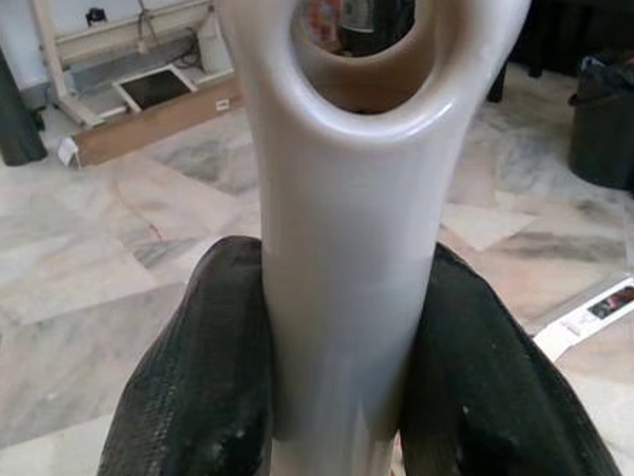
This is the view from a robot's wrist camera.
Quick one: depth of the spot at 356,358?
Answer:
About 7.2 cm.
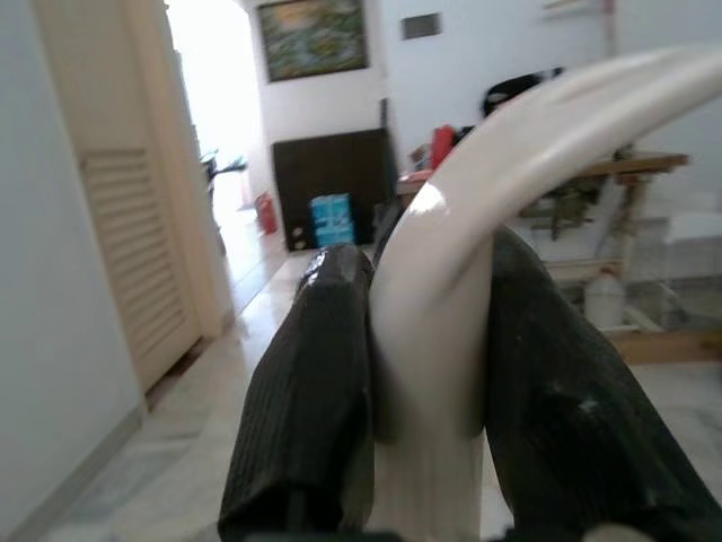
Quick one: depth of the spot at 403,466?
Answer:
About 7.8 cm.
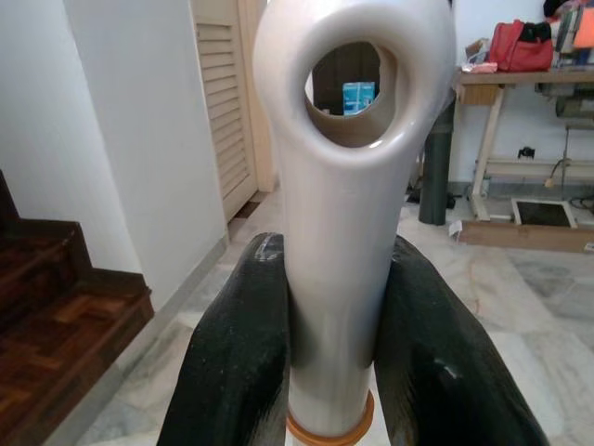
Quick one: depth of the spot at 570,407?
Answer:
About 93.1 cm.
